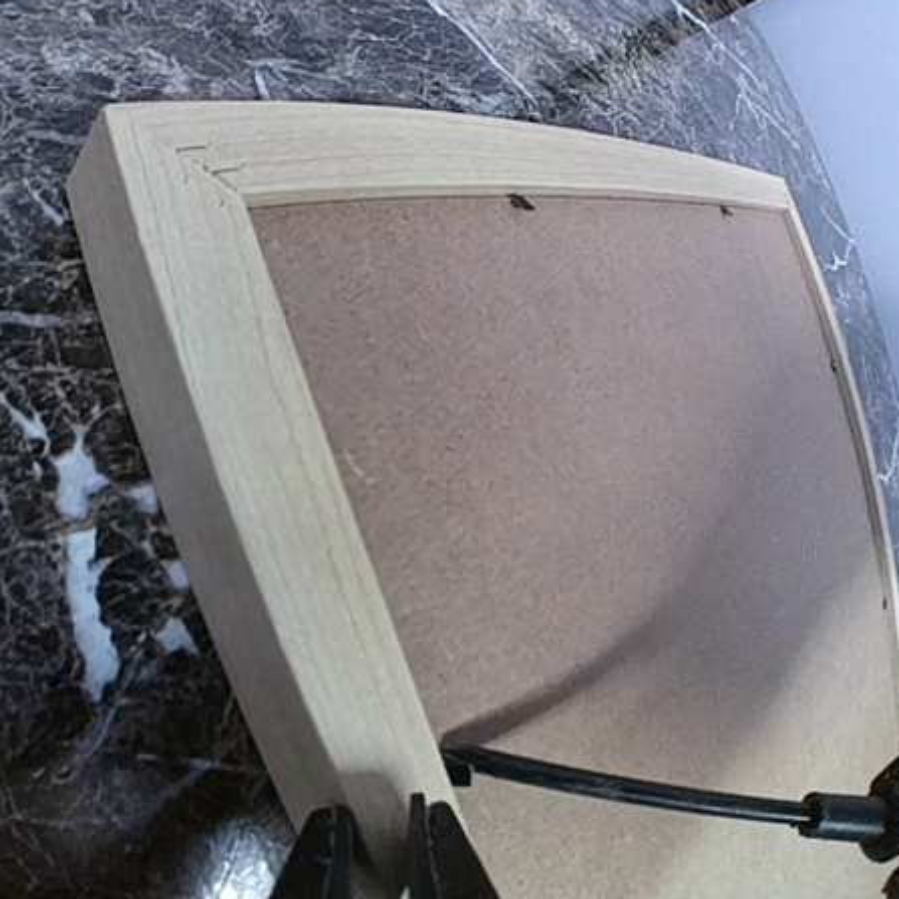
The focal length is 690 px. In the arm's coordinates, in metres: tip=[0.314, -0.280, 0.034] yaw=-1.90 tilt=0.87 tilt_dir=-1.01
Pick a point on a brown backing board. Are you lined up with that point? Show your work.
Brown backing board: at (580, 399)
Spot straight below the gripper: (380, 832)
Gap right in the image ≈ 0.061 m
Gap up in the image ≈ 0.079 m
Image right, in the arm's axes = (cos(yaw), sin(yaw)) = (cos(-1.90), sin(-1.90)) = (-0.323, -0.946)
Image up, in the arm's axes = (-sin(yaw), cos(yaw)) = (0.946, -0.323)
Move = gap right × image right + gap up × image up = 0.061 × (-0.323, -0.946) + 0.079 × (0.946, -0.323) = (0.055, -0.083) m
Target = tip + move = (0.314, -0.280) + (0.055, -0.083) = (0.369, -0.363) m
Distance to move = √(0.055² + (-0.083)²) = 0.100 m
Lined up (within 0.02 m)? 0.100 ≥ 0.02, so no
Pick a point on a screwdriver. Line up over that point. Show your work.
Screwdriver: at (897, 821)
Spot straight below the gripper: (380, 832)
Gap right in the image ≈ 0.078 m
Gap up in the image ≈ -0.014 m
Image right, in the arm's axes = (cos(yaw), sin(yaw)) = (cos(-1.90), sin(-1.90)) = (-0.323, -0.946)
Image up, in the arm's axes = (-sin(yaw), cos(yaw)) = (0.946, -0.323)
Move = gap right × image right + gap up × image up = 0.078 × (-0.323, -0.946) + (-0.014) × (0.946, -0.323) = (-0.038, -0.069) m
Target = tip + move = (0.314, -0.280) + (-0.038, -0.069) = (0.276, -0.349) m
Distance to move = √((-0.038)² + (-0.069)²) = 0.079 m
Lined up before moving (within 0.02 m)? 0.079 ≥ 0.02, so no
